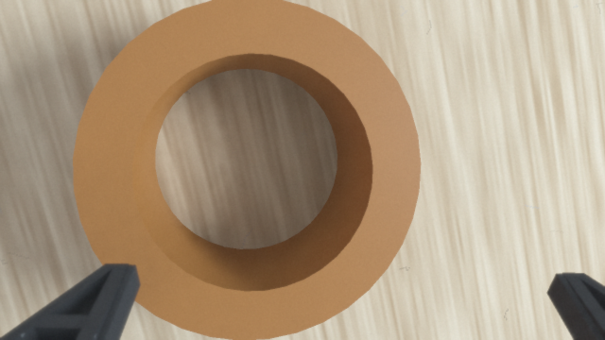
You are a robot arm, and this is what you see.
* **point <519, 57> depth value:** 0.208m
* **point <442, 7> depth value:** 0.199m
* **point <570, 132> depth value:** 0.217m
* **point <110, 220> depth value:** 0.139m
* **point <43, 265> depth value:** 0.183m
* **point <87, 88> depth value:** 0.178m
